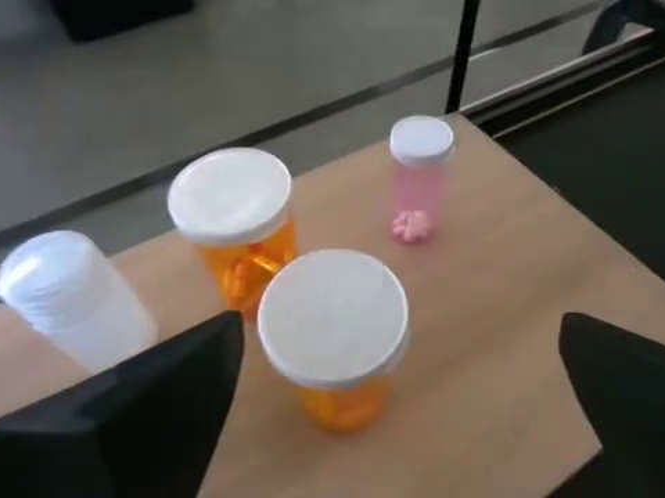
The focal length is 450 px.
Q1. which one closer to camera, the white bottle at pixel (63, 292) or the upright orange bottle at pixel (334, 332)? Reply in plain English.
A1. It looks like the upright orange bottle is nearer.

Q2. Can you tell me whether the point at (394, 53) or the pink bottle at pixel (419, 181) is closer to the camera? Reply in plain English.
A2. The pink bottle at pixel (419, 181) is the nearer one.

Q3. Say whether the point at (198, 273) sits closer to the lens than the point at (97, 125) does. True or false?
A3. True.

Q4. Give me the range from the camera to the point at (39, 89). Reply in plain English.
A4. 1928mm from the camera.

Q5. Tell me how far it is between the point at (430, 177) and the upright orange bottle at pixel (334, 332). Reply in plain English.
A5. About 94mm.

